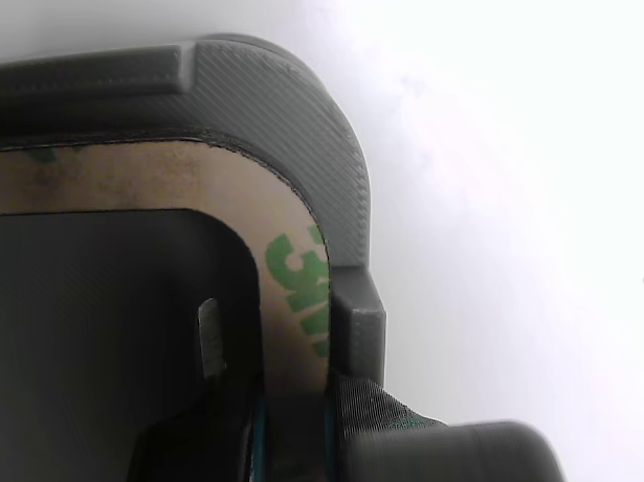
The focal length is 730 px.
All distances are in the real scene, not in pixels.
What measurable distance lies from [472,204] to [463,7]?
0.054 meters

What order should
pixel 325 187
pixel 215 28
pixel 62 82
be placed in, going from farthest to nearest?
pixel 215 28 → pixel 325 187 → pixel 62 82

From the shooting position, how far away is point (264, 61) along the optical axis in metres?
0.127

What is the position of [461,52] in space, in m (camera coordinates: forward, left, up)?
(0.178, -0.036, 0.049)

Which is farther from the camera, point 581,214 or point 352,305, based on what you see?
point 581,214

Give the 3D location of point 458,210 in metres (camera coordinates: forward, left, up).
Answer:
(0.192, -0.036, 0.008)

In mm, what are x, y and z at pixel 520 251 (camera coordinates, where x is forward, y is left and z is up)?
(197, -56, -3)

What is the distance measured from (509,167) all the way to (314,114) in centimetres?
7.9

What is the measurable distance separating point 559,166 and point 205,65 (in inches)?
4.27

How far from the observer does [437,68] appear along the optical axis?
0.179 m

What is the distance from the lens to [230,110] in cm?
12.9

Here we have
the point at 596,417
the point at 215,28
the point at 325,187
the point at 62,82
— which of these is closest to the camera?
the point at 62,82

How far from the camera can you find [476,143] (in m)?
0.187

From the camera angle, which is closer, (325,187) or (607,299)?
(325,187)

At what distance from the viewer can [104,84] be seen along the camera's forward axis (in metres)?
0.104

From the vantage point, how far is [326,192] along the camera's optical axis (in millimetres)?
134

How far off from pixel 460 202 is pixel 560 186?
1.18 inches

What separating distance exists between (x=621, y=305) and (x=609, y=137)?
54 millimetres

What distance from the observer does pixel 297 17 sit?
0.172m

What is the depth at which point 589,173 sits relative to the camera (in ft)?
0.628

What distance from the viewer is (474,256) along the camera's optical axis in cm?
19.7

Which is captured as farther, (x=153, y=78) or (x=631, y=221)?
(x=631, y=221)
